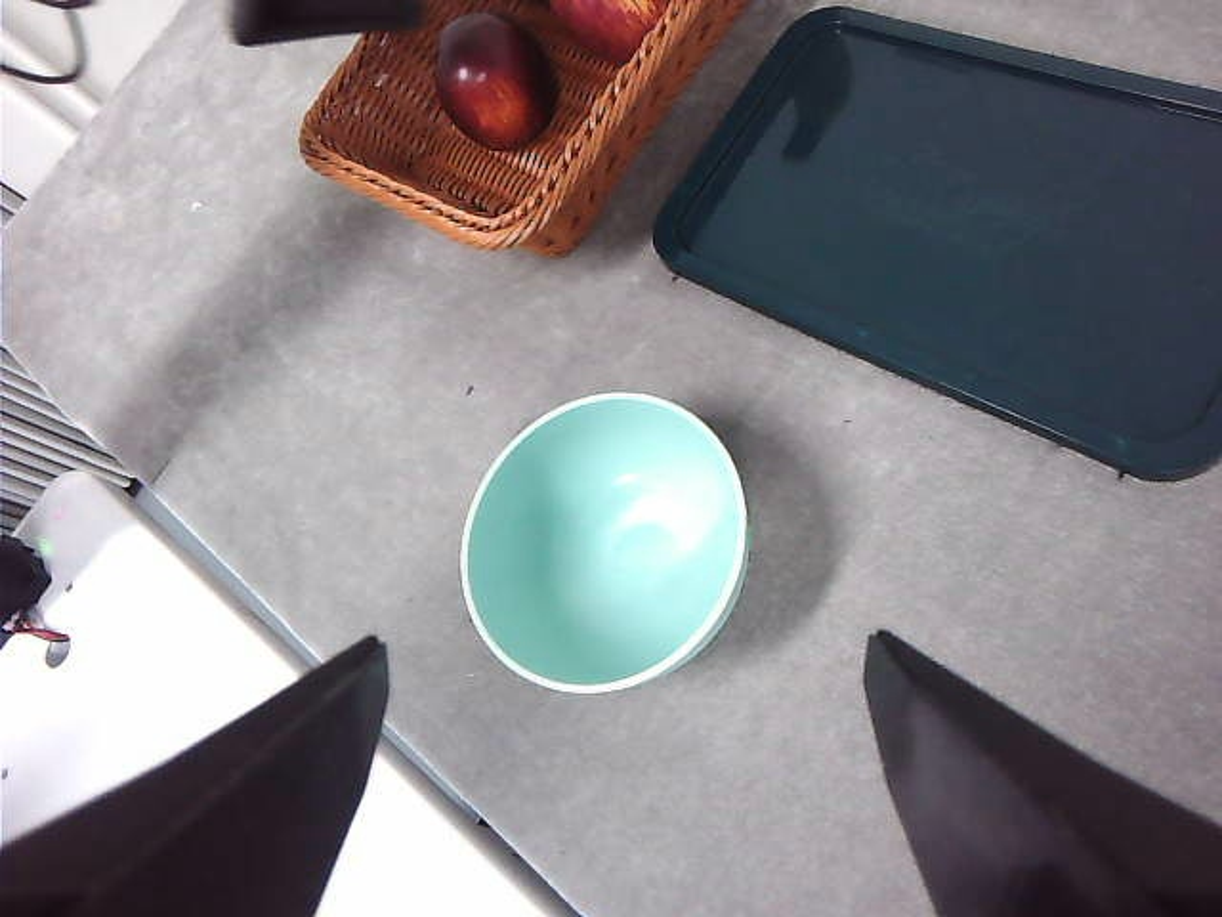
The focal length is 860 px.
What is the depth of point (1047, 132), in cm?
37.9
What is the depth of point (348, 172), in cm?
45.9
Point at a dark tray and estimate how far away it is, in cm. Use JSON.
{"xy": [955, 218], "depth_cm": 38.1}
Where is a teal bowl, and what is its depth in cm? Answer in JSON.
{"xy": [606, 541], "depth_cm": 38.5}
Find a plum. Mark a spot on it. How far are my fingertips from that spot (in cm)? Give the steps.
Where the fingertips would meet: pixel (633, 662), depth ~ 12.3 cm
Plum: pixel (491, 79), depth ~ 44.6 cm
Forward = object depth - fingertip depth = 44.6 - 12.3 = 32.3 cm
Right of the fingertips ~ -7.0 cm
Down from the fingertips ~ -22.4 cm
Total distance = sqrt(forward**2 + right**2 + down**2) = sqrt(32.3**2 + (-7.0)**2 + (-22.4)**2) = 39.9 cm
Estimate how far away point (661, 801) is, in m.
0.342
